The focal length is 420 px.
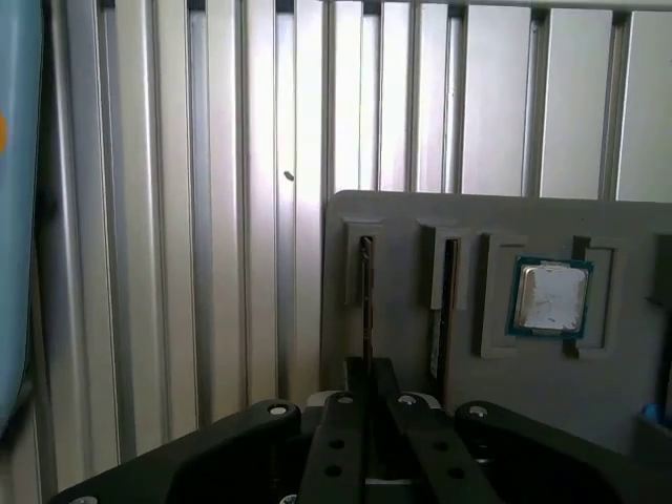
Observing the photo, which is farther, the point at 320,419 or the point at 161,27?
the point at 161,27

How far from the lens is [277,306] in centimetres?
20.3

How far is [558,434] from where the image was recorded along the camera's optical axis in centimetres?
10.0

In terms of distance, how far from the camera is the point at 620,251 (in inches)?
7.36

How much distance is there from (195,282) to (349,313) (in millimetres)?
75

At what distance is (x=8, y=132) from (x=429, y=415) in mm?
182

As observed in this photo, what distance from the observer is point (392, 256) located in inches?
7.55

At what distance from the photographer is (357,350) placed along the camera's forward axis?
7.75 inches

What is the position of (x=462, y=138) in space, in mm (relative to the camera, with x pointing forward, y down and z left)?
(196, -56, -60)

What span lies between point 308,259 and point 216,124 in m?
0.076

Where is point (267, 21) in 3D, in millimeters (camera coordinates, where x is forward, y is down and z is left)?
(188, -108, 32)

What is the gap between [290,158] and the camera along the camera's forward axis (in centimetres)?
19.5

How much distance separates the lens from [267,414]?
0.356 ft

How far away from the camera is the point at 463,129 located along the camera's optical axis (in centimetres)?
19.6

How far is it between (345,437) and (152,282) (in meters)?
0.139
